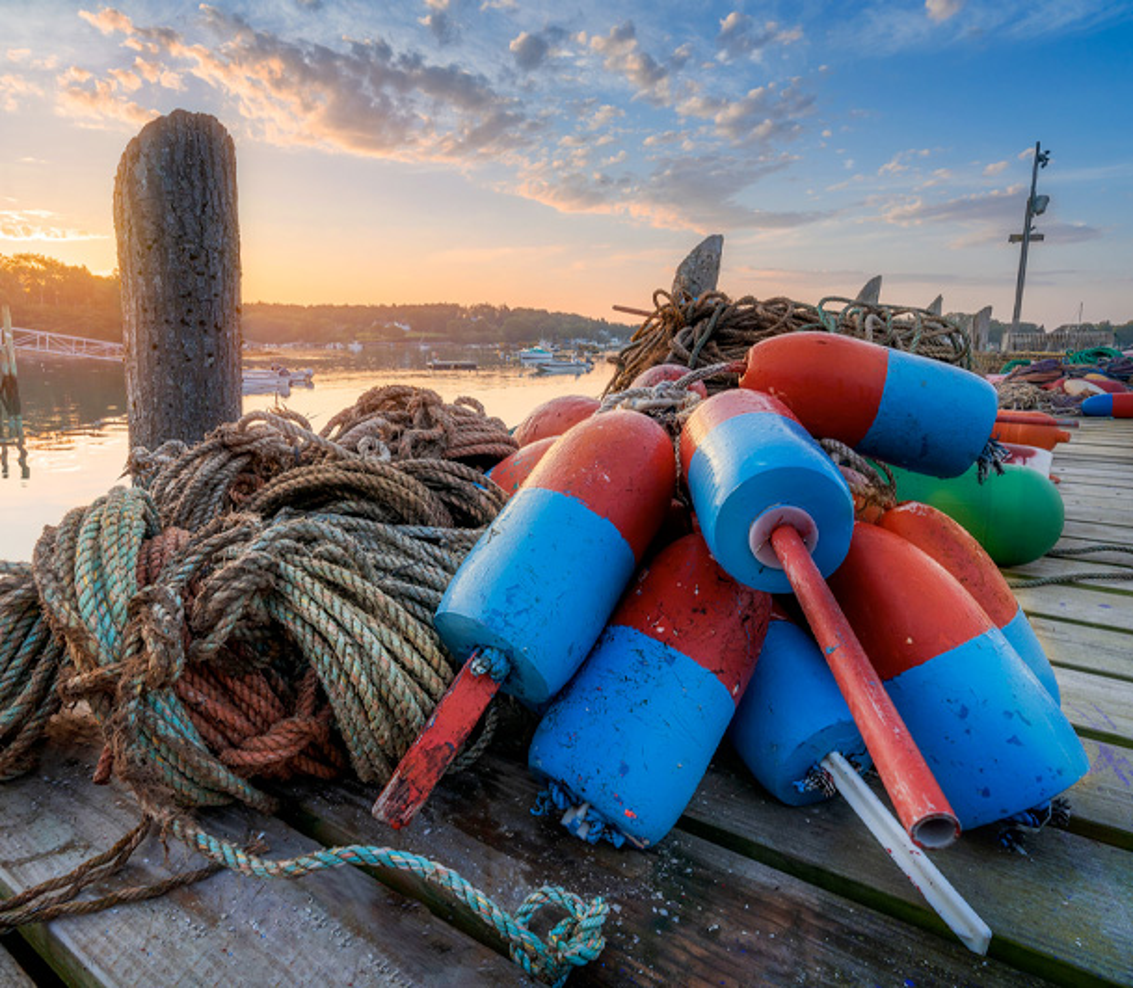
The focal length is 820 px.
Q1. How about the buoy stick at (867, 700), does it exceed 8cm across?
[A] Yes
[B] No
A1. [B]

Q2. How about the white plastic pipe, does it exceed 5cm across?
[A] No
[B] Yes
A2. [A]

